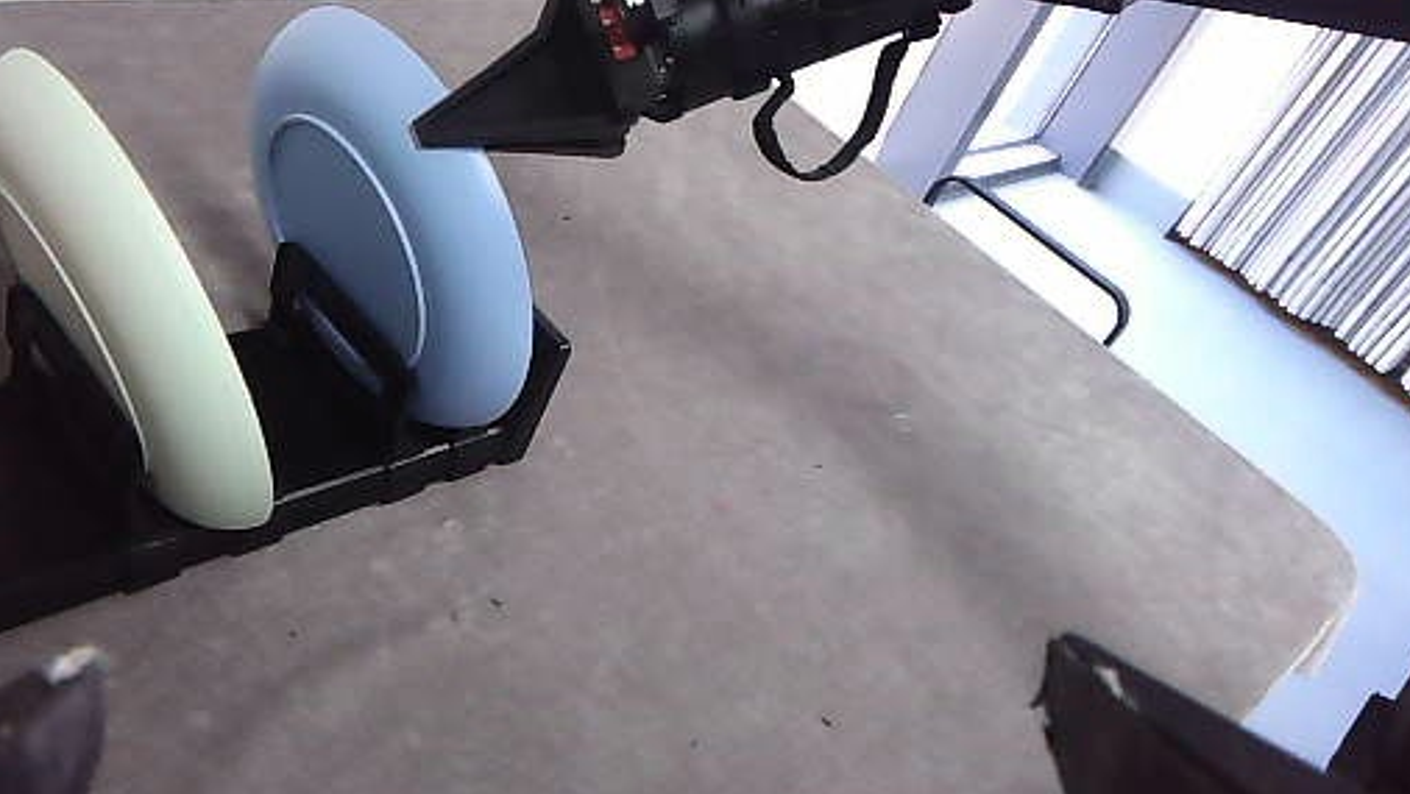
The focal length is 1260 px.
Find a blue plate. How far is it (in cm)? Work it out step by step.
Location: (402, 221)
Edge pixels: (270, 44), (524, 377)
Span in the image = √((524 − 270)² + (377 − 44)²) = 419 px
Physical span ≈ 18.0 cm
Depth = focal length × physical span ÷ span in the image = 1260 × 18.0 ÷ 419 = 54.1 cm
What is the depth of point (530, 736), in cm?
52.9
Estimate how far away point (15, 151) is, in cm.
41.9
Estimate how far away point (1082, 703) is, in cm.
11.3
